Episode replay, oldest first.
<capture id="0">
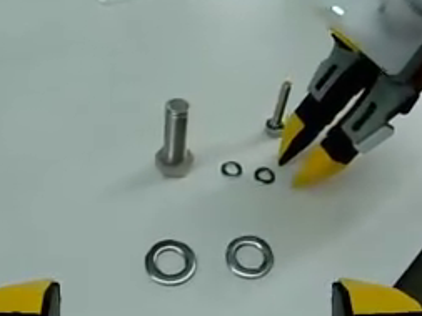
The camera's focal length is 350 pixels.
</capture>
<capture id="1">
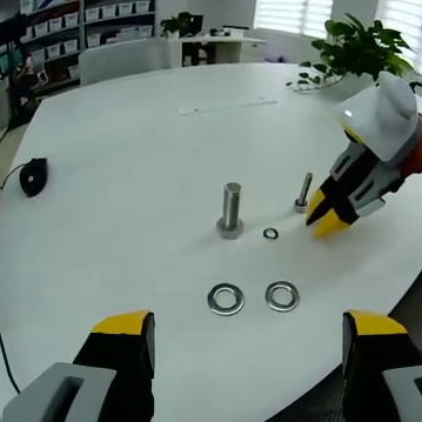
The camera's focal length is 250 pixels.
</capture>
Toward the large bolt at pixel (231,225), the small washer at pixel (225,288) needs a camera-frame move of 0.005 metres to the right, 0.064 metres up and 0.043 metres forward.
